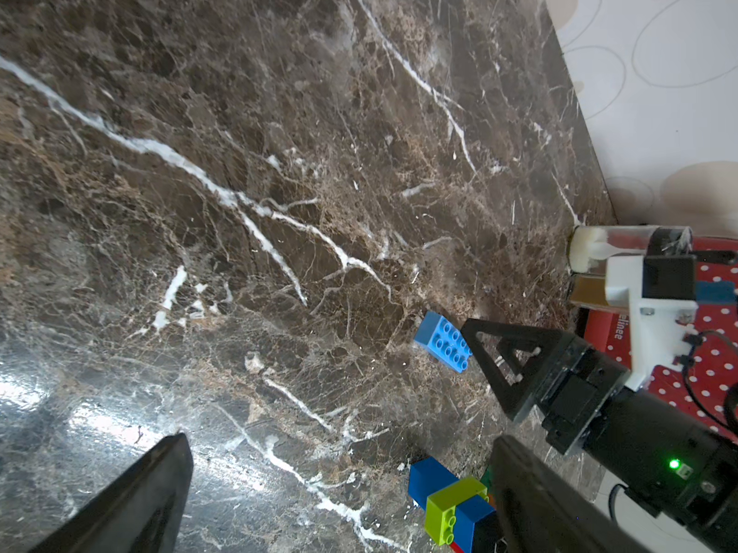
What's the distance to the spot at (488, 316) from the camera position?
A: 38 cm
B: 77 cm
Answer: A
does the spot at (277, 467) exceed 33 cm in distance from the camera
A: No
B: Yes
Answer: A
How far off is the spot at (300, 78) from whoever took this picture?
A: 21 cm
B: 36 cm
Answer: A
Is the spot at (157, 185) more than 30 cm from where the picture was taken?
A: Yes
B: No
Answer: B
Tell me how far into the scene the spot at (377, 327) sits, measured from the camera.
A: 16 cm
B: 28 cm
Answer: B
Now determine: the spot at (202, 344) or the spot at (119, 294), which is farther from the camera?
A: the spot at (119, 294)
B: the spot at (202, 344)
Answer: B
